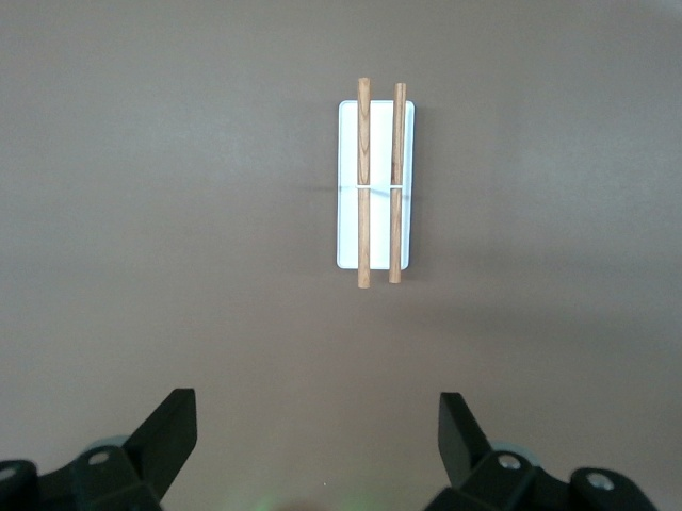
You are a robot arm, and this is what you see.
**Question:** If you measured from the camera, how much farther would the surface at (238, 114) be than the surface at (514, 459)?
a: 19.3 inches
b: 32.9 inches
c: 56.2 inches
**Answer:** a

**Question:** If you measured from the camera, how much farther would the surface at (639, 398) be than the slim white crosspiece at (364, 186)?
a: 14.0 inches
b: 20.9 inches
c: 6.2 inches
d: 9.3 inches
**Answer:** c

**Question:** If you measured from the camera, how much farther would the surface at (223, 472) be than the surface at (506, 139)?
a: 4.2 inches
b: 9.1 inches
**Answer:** a

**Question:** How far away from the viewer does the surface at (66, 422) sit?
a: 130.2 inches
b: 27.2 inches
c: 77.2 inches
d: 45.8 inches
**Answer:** b

